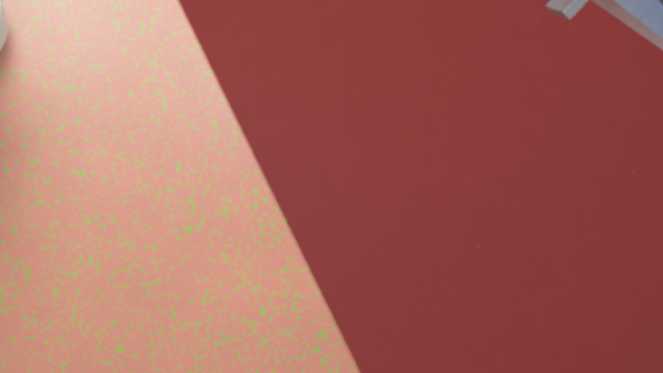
The surface at (644, 104) is farther from the camera than the surface at (108, 131) by 1.1m.
The difference in camera distance, the surface at (468, 293) minus the surface at (233, 153), is 0.9m.
From the look of it, the surface at (442, 105) is 1.6m from the camera.
The surface at (622, 53) lies at roughly 1.7m from the camera.
From the look of it, the surface at (413, 164) is 1.5m from the camera.
